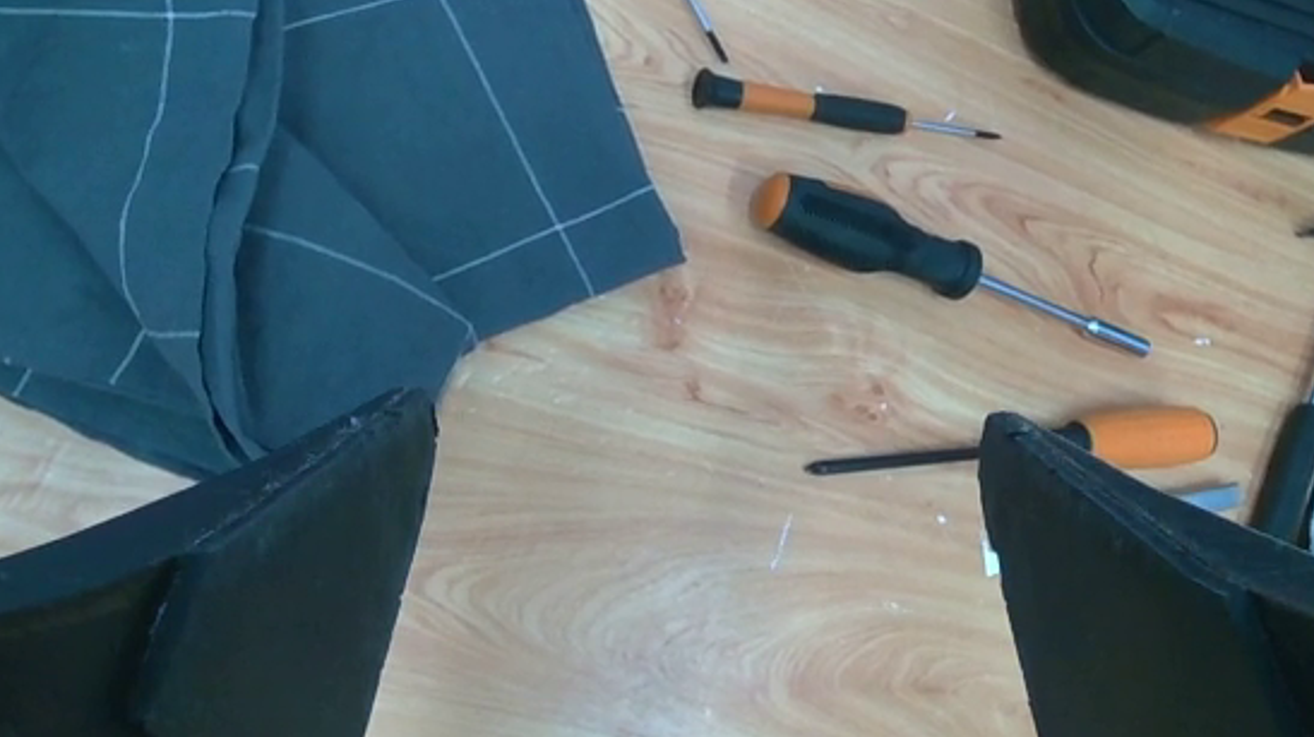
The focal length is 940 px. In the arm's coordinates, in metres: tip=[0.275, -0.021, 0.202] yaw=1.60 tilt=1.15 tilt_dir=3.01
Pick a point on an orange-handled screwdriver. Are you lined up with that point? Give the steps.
Orange-handled screwdriver: pixel (1137, 438)
Going straight down, the gripper lands at: (519, 480)
Error right in the picture ~ 0.251 m
Error up in the picture ~ 0.028 m
Picture right, in the arm's axes = (cos(yaw), sin(yaw)) = (cos(1.60), sin(1.60)) = (-0.029, 1.000)
Picture up, in the arm's axes = (-sin(yaw), cos(yaw)) = (-1.000, -0.029)
Move = error right * picture right + error up * picture up = 0.251 * (-0.029, 1.000) + 0.028 * (-1.000, -0.029) = (-0.035, 0.250) m
Target = tip + move = (0.275, -0.021) + (-0.035, 0.250) = (0.240, 0.229) m
Length of the move = sqrt((-0.035)**2 + 0.250**2) = 0.252 m
Lined up (within 0.02 m)? 0.252 >= 0.02, so no
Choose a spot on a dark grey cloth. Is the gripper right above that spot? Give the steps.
Dark grey cloth: pixel (277, 138)
Going straight down, the gripper lands at: (519, 480)
Error right in the picture ~ -0.087 m
Error up in the picture ~ 0.098 m
Picture right, in the arm's axes = (cos(yaw), sin(yaw)) = (cos(1.60), sin(1.60)) = (-0.029, 1.000)
Picture up, in the arm's axes = (-sin(yaw), cos(yaw)) = (-1.000, -0.029)
Move = error right * picture right + error up * picture up = -0.087 * (-0.029, 1.000) + 0.098 * (-1.000, -0.029) = (-0.095, -0.090) m
Target = tip + move = (0.275, -0.021) + (-0.095, -0.090) = (0.180, -0.111) m
Length of the move = sqrt((-0.095)**2 + (-0.090)**2) = 0.131 m
Lined up (within 0.02 m)? 0.131 >= 0.02, so no
